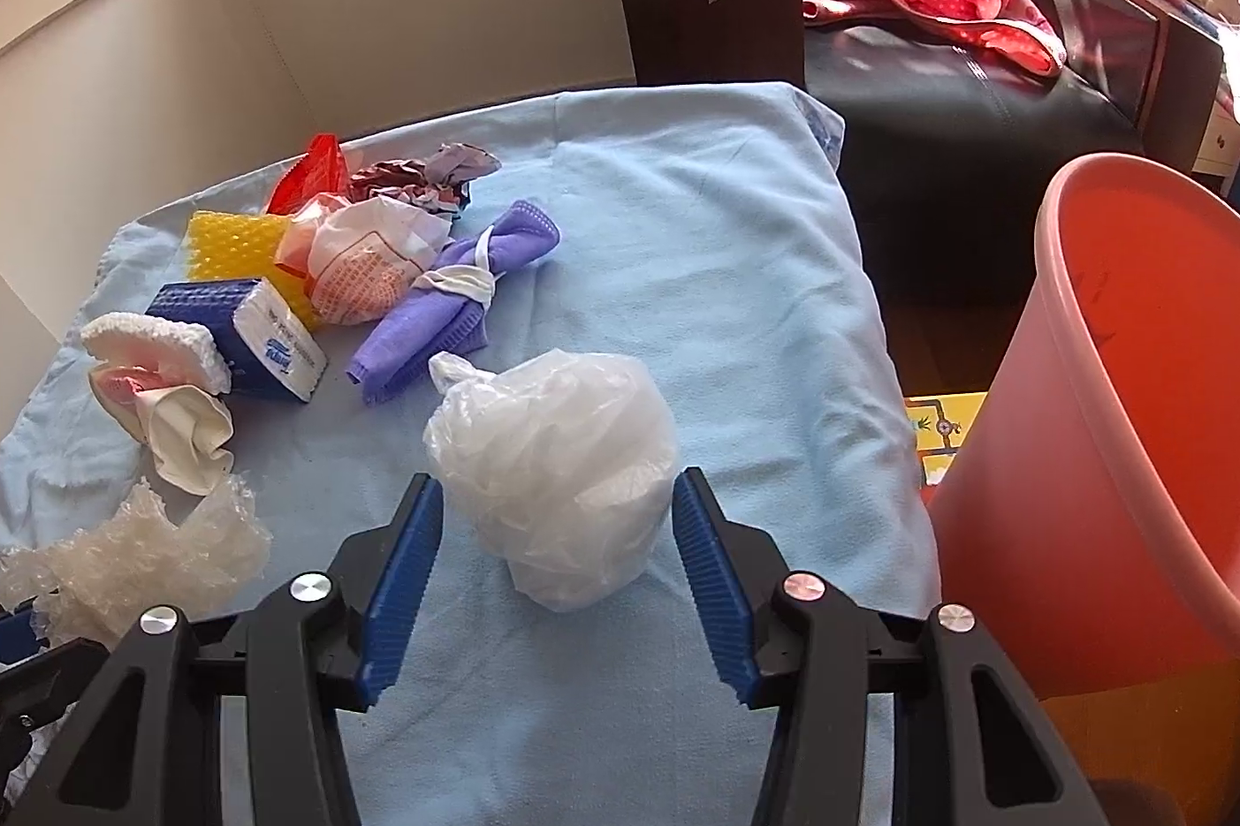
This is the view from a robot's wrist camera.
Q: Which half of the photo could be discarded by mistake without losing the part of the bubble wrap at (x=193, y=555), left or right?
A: right
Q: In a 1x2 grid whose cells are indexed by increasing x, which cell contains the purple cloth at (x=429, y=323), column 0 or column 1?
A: column 0
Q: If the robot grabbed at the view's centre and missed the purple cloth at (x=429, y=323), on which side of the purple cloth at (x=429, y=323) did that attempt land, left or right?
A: right
